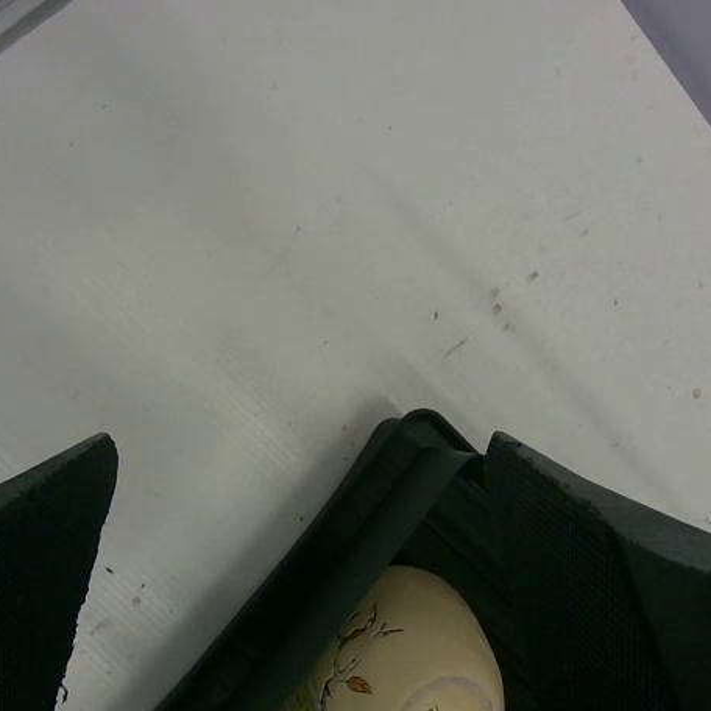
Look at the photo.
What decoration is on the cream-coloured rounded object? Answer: Thin branches with leaves
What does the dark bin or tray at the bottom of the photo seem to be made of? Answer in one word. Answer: Plastic
I need to know whether the tan bowl @ (x=403, y=672) is less than 100 mm from the hand's fingertips. Yes or no? Answer: no
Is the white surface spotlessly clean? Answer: No, it has marks and specks.
